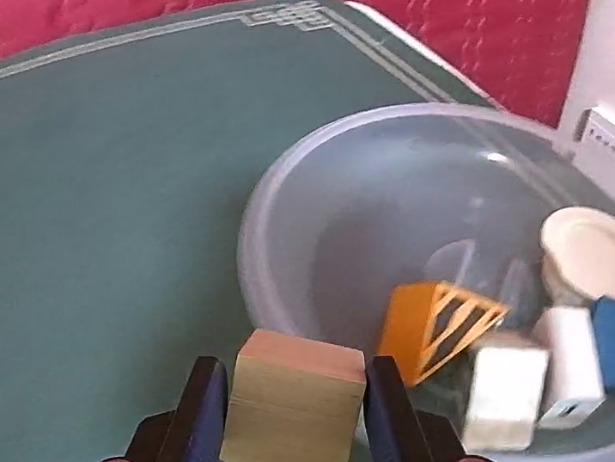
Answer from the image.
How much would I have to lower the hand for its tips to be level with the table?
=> 0.078 m
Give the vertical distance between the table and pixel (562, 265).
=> 0.024 m
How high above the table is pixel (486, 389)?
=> 0.024 m
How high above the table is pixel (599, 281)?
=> 0.022 m
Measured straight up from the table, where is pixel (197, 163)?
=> 0.000 m
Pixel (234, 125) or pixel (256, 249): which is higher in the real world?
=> pixel (256, 249)
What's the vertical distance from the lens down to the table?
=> 0.194 m
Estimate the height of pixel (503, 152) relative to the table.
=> 0.018 m
